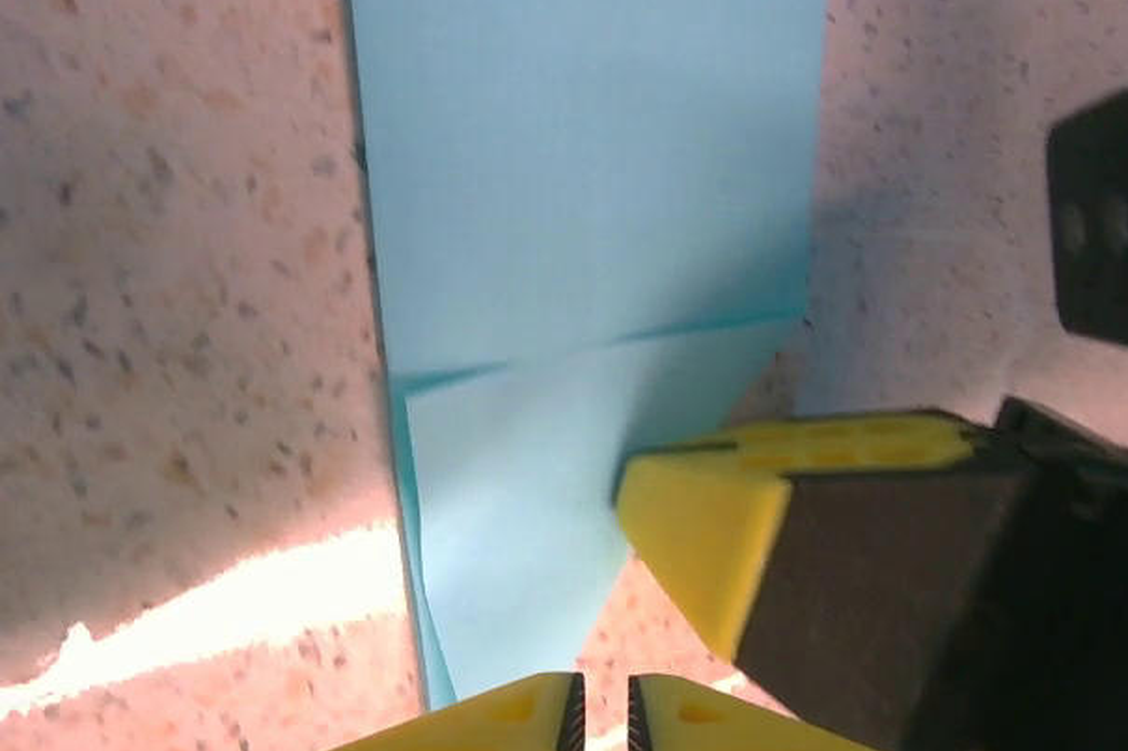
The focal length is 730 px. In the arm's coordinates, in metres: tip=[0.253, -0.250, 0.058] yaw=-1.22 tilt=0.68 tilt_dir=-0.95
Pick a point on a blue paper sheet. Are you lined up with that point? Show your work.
Blue paper sheet: pixel (590, 161)
Going straight down, the gripper lands at: (438, 565)
Gap right in the picture ~ 0.034 m
Gap up in the picture ~ 0.069 m
Picture right, in the arm's axes = (cos(yaw), sin(yaw)) = (cos(-1.22), sin(-1.22)) = (0.344, -0.939)
Picture up, in the arm's axes = (-sin(yaw), cos(yaw)) = (0.939, 0.344)
Move = gap right * picture right + gap up * picture up = 0.034 * (0.344, -0.939) + 0.069 * (0.939, 0.344) = (0.076, -0.008) m
Target = tip + move = (0.253, -0.250) + (0.076, -0.008) = (0.329, -0.258) m
Length of the move = sqrt(0.076**2 + (-0.008)**2) = 0.076 m
Lined up (within 0.02 m)? 0.076 >= 0.02, so no
